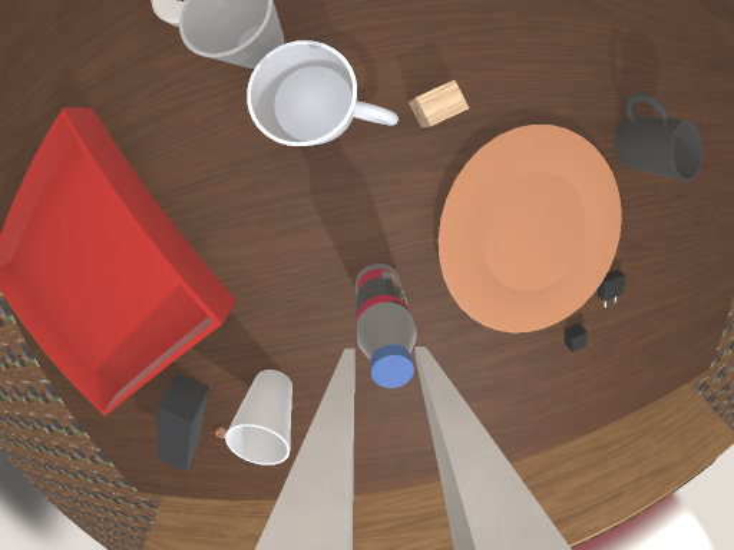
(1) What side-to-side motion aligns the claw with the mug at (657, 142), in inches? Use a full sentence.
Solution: The lateral offset of the mug at (657, 142) from the gripper fingertips is 11.5 inches right.
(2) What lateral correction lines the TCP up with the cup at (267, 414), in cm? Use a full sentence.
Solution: Compared with the fingertips, the cup at (267, 414) sits off to the side by 11.2 centimetres left.
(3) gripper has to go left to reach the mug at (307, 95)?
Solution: yes
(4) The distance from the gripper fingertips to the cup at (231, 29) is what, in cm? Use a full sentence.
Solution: Measured at the fingertips, my distance to the cup at (231, 29) is 30.0 centimetres.
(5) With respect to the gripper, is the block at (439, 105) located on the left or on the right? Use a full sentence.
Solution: With respect to the fingers, the block at (439, 105) is located on the right.
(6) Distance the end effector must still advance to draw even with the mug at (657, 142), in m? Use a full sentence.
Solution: Ignoring sideways offset, the mug at (657, 142) is ahead of the fingertips along the gripper's axis by 0.131 metres.
